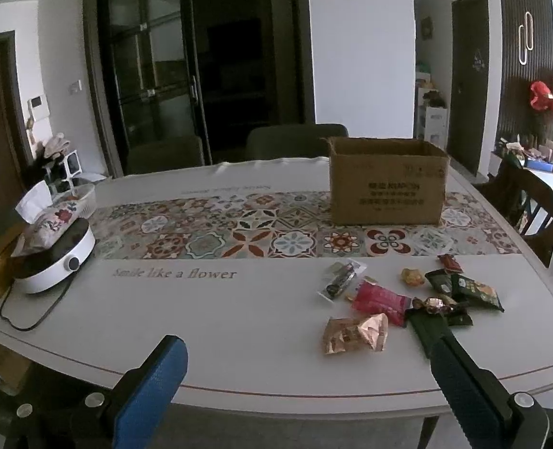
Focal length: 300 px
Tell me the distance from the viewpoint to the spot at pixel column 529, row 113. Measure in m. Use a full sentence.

Measured from the camera, the spot at pixel column 529, row 113 is 1.899 m away.

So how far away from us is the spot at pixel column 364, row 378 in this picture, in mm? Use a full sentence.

The depth of the spot at pixel column 364, row 378 is 299 mm.

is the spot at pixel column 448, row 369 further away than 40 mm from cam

yes

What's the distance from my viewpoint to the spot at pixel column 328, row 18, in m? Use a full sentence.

The depth of the spot at pixel column 328, row 18 is 1.351 m.

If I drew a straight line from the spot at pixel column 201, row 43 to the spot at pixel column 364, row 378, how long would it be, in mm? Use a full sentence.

The actual distance between the spot at pixel column 201, row 43 and the spot at pixel column 364, row 378 is close to 2018 mm.

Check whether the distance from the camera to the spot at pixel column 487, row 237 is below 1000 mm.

yes

